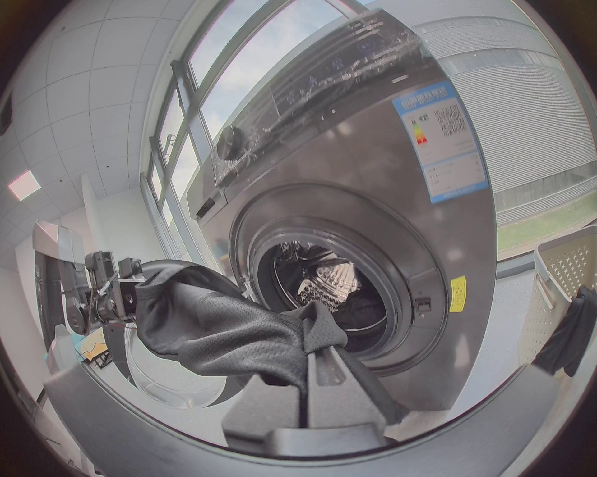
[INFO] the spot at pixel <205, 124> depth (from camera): 1232 mm
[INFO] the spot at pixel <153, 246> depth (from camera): 2561 mm
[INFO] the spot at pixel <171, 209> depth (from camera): 2072 mm
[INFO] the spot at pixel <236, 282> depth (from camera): 427 mm
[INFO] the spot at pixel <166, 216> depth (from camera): 2563 mm
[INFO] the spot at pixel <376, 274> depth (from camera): 203 mm
